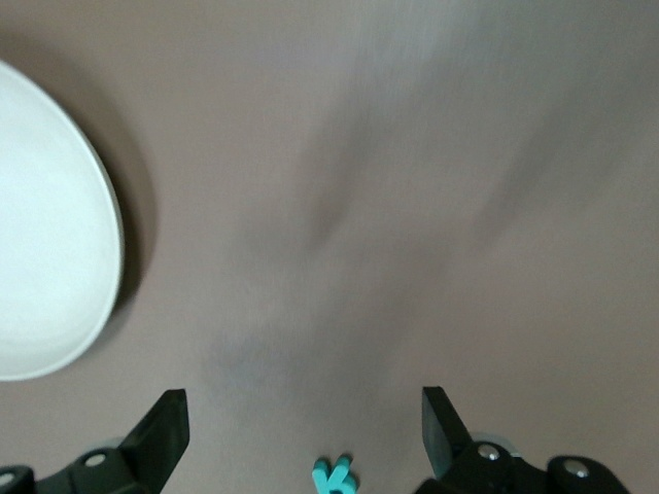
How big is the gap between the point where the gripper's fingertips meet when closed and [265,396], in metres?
0.115

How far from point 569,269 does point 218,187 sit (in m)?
0.207

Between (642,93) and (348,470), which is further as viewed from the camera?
(348,470)

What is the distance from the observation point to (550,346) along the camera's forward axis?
236 mm

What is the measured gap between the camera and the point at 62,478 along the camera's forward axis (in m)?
0.100

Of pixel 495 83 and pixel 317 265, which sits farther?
pixel 317 265

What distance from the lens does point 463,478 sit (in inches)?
3.67

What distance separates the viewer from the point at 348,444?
26.8 centimetres

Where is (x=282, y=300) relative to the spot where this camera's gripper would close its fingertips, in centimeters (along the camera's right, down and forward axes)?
(-1.9, -2.8, 8.3)

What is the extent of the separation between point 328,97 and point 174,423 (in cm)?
17.0

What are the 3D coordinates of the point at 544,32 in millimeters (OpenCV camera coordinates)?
(106, -107, 196)

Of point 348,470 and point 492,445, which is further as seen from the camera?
point 348,470

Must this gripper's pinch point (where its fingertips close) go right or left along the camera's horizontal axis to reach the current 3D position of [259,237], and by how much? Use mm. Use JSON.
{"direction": "left", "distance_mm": 32}

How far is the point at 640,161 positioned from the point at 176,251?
265 millimetres

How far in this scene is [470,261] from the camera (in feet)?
0.750

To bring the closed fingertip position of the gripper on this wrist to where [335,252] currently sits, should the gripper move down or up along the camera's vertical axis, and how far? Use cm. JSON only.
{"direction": "up", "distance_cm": 5.7}

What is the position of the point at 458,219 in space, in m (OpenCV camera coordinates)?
(0.071, -0.016, 0.223)

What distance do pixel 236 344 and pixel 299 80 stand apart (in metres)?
0.165

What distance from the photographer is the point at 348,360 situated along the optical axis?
0.828 ft

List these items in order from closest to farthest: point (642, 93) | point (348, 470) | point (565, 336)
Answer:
point (642, 93), point (565, 336), point (348, 470)

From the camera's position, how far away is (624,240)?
217mm

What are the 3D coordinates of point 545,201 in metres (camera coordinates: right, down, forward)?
(0.116, -0.026, 0.216)

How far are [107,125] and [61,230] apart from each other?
73 millimetres

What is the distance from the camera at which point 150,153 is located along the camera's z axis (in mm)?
233

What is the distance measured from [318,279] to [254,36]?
0.139 metres

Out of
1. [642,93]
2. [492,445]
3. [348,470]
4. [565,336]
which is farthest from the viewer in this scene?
[348,470]

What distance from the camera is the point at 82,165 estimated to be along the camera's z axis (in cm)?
22.8
